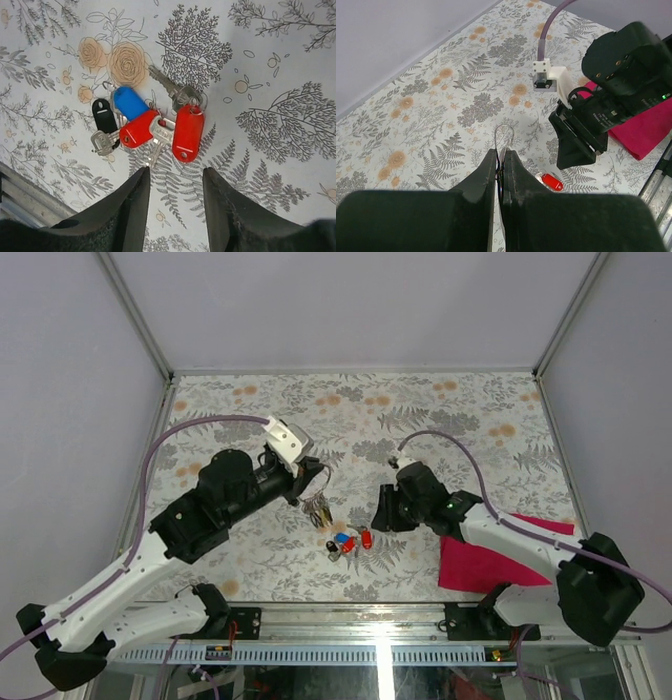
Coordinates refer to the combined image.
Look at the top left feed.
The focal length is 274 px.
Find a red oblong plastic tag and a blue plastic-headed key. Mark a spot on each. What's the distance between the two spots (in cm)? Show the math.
Red oblong plastic tag: at (188, 133), depth ~ 21.3 cm
Blue plastic-headed key: at (130, 103), depth ~ 23.2 cm
Difference across the image ~ 5.5 cm
Depth difference = 23.2 - 21.3 = 1.9 cm
Distance = sqrt(difference across the image**2 + depth difference**2) = sqrt(5.5**2 + 1.9**2) = 5.8 cm
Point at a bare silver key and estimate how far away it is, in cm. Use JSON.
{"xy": [174, 91], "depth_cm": 21.5}
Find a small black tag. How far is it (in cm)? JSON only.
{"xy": [103, 114], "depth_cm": 25.2}
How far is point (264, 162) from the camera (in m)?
0.199
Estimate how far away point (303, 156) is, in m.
0.186
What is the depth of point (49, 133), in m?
0.299
